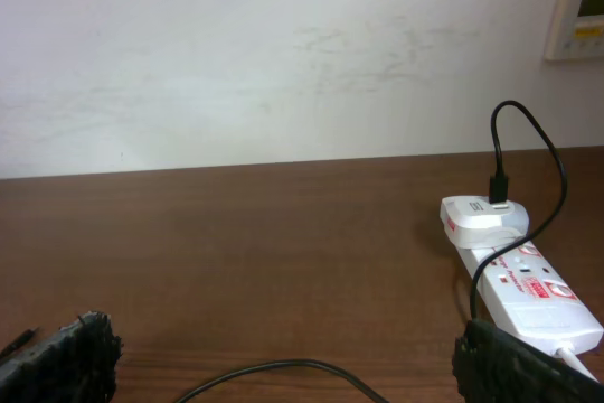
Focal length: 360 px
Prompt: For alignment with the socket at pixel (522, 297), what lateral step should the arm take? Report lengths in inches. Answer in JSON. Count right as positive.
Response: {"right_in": 7.4}

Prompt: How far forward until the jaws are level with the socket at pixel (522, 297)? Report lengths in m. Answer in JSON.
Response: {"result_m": 0.162}

